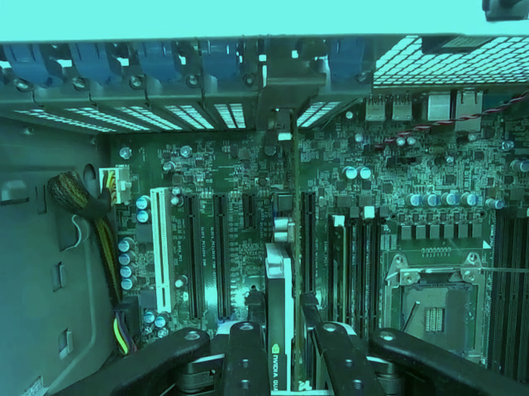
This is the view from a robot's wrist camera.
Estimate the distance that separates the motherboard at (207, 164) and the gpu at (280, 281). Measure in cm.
11.6
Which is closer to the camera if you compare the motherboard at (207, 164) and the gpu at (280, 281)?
gpu
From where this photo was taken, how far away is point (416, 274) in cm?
23.7
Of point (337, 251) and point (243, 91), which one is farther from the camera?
point (337, 251)
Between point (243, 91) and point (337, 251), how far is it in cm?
13.6
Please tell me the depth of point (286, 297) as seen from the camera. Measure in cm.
14.1
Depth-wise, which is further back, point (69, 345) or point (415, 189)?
point (415, 189)
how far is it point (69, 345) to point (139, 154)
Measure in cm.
12.5
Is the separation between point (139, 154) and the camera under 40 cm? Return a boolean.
True
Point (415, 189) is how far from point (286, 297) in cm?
14.5
